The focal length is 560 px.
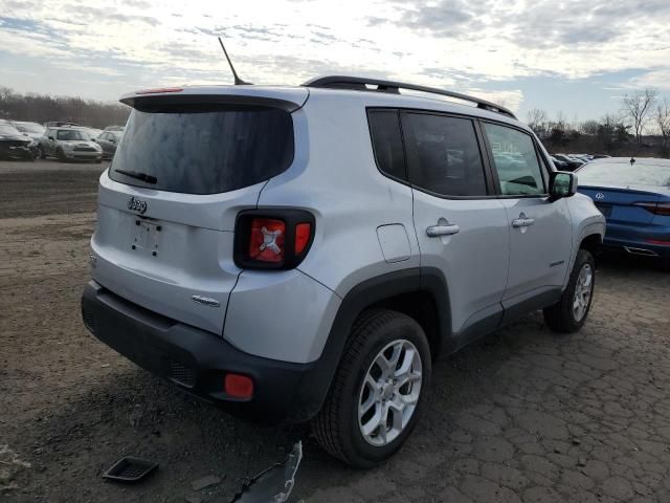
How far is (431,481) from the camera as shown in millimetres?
2762

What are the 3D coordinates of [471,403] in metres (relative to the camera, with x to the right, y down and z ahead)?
(0.88, 0.98, 3.59)

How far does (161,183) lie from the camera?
2650 mm

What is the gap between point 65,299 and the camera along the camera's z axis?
5117mm

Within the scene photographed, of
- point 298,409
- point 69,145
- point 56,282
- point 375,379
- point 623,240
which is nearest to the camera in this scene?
point 298,409

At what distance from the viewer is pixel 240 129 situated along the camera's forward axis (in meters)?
2.49

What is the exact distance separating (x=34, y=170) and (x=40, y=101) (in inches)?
2664

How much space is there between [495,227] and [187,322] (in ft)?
6.45

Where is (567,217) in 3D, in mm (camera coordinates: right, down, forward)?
(1860, -272, 4457)

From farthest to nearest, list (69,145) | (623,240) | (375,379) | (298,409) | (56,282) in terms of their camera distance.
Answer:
(69,145), (623,240), (56,282), (375,379), (298,409)

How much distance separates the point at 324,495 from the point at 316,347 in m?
0.78

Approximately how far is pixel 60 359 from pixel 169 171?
1.97m

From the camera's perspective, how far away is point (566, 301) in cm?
478

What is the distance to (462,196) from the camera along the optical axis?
3281 millimetres

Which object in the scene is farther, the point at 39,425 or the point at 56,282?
the point at 56,282

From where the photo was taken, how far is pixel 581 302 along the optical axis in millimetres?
5039

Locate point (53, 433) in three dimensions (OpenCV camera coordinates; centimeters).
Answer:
(-149, 96, 296)

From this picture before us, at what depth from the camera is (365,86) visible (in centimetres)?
301

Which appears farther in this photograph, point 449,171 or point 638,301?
point 638,301

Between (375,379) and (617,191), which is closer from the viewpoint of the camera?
(375,379)

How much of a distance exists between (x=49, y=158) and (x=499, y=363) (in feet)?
86.1

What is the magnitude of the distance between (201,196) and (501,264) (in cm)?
201

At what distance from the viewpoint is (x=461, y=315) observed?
3.26m
